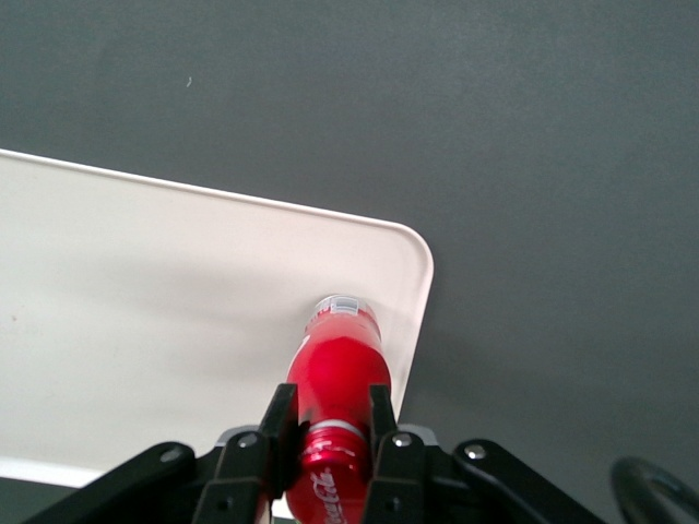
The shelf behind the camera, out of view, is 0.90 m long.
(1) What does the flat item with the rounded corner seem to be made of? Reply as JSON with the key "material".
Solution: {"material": "plastic"}
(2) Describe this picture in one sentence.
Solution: A black gripper holds a red bottle with white lettering over a white tray on a dark grey surface.
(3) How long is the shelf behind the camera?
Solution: The shelf is 0.90 m long.
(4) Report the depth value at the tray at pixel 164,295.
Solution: about 0.31 m
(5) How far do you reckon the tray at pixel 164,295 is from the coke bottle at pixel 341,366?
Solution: about 0.19 m
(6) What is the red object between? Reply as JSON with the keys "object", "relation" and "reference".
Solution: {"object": "red bottle", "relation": "between", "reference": "the black gripper fingers"}
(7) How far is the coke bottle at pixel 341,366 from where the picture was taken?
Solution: about 0.17 m
